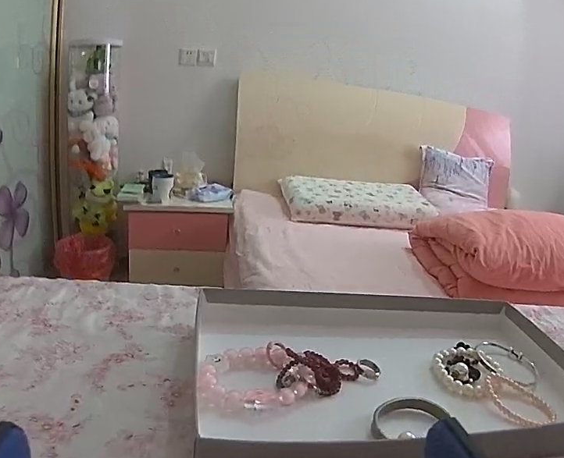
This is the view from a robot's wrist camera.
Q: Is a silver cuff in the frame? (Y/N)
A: Y
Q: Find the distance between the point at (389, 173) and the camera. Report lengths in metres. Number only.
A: 2.39
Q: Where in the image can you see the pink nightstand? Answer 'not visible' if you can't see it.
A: (180, 238)
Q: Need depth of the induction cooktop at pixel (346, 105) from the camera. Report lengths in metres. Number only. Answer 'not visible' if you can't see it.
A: not visible
